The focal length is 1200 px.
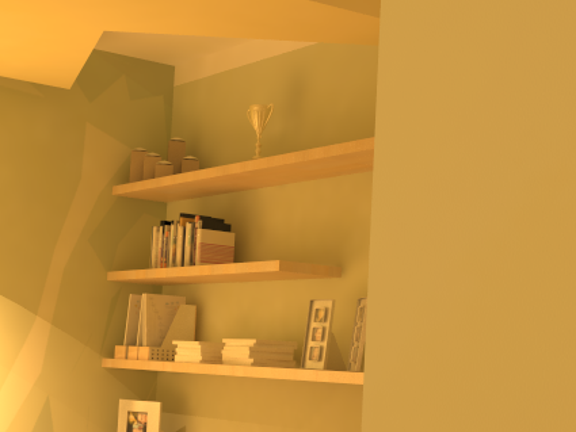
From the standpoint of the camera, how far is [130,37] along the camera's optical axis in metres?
5.35

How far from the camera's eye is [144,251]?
566 cm

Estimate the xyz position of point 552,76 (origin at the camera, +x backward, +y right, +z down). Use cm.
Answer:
(-127, 27, -14)

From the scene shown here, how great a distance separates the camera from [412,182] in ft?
4.67

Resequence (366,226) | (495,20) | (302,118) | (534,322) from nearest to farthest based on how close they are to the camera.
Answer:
(534,322) < (495,20) < (366,226) < (302,118)

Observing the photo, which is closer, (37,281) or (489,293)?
(489,293)

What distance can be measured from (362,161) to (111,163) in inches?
63.7

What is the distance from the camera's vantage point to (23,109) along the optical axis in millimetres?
5335

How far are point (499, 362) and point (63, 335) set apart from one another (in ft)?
14.1

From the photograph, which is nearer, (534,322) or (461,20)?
(534,322)

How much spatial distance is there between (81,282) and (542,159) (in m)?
4.36

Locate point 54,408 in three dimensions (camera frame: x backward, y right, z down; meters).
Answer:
(-5.31, -1.05, 0.86)

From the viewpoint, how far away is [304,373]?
4.28 meters

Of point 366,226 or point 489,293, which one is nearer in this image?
point 489,293

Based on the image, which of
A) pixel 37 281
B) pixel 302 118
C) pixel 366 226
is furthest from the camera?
pixel 37 281

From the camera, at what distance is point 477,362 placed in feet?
4.28

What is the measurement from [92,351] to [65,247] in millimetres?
495

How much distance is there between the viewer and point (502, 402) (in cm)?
127

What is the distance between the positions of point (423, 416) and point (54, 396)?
418cm

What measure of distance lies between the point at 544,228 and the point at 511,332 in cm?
11

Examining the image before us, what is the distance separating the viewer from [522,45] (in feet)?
4.30

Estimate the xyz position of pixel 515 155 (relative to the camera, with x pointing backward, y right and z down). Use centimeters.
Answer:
(-130, 24, -6)

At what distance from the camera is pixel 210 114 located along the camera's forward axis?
5528 millimetres
